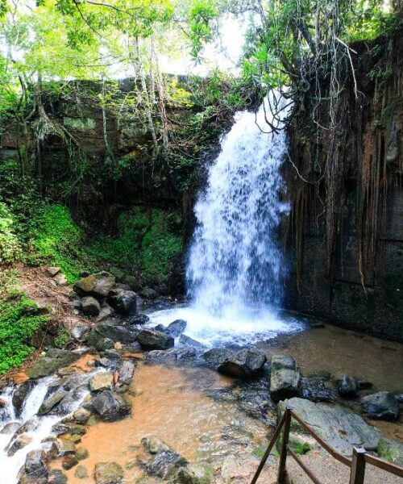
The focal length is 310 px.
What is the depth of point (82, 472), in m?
3.283
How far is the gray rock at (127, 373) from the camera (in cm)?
504.7
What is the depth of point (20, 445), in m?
3.695
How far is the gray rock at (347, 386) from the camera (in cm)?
456.6
